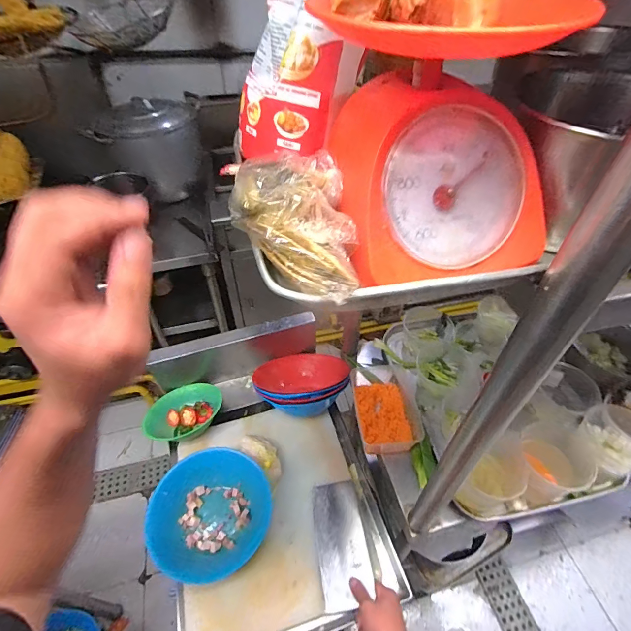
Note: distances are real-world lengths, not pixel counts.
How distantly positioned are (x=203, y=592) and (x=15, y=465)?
1.767 feet

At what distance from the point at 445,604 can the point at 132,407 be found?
53.54 inches

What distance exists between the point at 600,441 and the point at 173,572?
777mm

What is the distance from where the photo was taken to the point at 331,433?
0.80 meters

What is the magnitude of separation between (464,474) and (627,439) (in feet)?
1.44

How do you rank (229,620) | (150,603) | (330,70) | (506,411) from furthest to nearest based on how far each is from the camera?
(150,603)
(229,620)
(506,411)
(330,70)

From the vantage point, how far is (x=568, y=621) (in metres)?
1.18

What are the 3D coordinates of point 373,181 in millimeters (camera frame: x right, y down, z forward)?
(37, -87, 238)

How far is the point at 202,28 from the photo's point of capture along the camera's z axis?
1.35 metres

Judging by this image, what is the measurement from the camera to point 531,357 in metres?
0.29

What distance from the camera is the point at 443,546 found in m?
0.79

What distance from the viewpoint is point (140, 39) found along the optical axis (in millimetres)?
997

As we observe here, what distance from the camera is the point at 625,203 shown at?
7.71 inches

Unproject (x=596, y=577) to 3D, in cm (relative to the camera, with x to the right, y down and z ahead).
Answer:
(95.4, 88.7, 124.8)

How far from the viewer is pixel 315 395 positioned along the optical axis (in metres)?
0.76

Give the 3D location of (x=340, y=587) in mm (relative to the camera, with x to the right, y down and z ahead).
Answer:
(43, 466, 631)

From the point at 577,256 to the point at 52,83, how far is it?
170.8cm

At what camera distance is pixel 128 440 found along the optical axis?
153.0 centimetres

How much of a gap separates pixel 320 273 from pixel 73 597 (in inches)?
63.19

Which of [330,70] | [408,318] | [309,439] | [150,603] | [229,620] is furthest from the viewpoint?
[150,603]

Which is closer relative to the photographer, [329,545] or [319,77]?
[319,77]

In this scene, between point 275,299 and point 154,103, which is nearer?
point 154,103

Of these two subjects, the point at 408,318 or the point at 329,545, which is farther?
the point at 408,318
